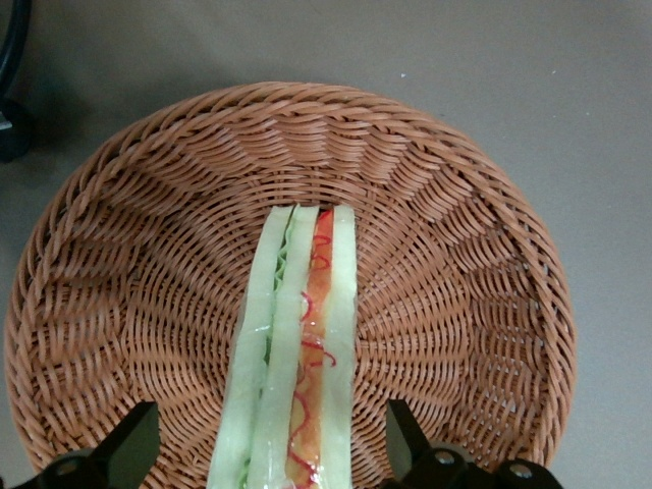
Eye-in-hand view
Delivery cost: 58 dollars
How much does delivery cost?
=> Delivery costs 58 dollars.
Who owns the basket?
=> The photo doesn't show who owns the basket.
The sandwich at pixel (301, 346) is how far from the camera (cm)? Tell me briefly.
=> Around 16.6 centimetres.
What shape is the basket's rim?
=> The basket's rim is round.
How much more distant than the spot at (532, 248) is the spot at (438, 90) (cm)? Tell me briefly.
=> Looks like 4.0 centimetres.
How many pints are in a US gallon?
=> 8 pints
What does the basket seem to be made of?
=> It seems to be made of woven wicker or a similar material.
Compared with the spot at (553, 185), is the spot at (272, 325) closer to the camera?
=> yes
